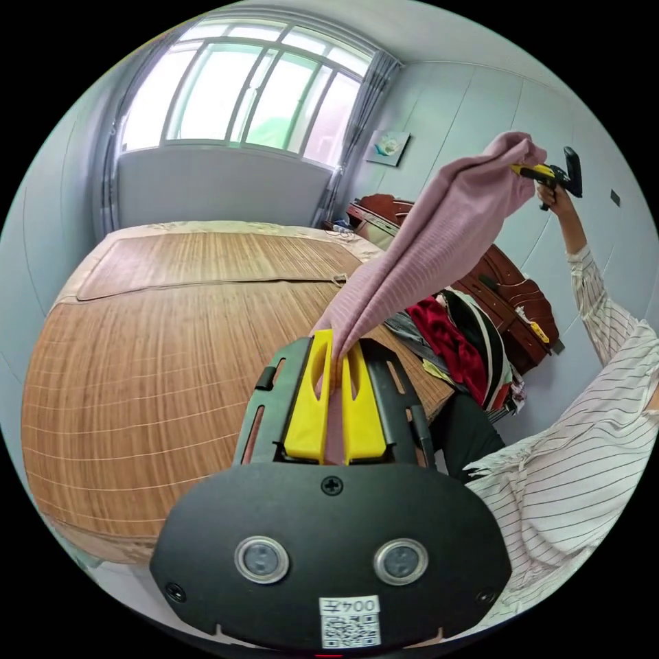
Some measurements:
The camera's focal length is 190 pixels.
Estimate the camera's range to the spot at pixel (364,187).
268.8 cm.

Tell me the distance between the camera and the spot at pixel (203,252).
108.8 cm.

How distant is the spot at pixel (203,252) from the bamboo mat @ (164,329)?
75.7 cm.

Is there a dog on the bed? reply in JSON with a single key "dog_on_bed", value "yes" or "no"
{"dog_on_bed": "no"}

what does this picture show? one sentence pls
A pink piece of fabric is being held up between two yellow and black grippers over a bed with a brown woven mat, next to a person in a striped shirt.

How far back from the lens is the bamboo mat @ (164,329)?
60.5 cm.

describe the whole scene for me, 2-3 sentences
Fisheye view of a bedroom, with a black gripper with yellow jaws in the foreground holding one end of a pink cloth. A person in a striped shirt stretches out the other end with a second yellow and black gripper. Behind them are a bed covered with a woven mat, a pile of clothes, a dark wooden headboard and a bright window with grey curtains.

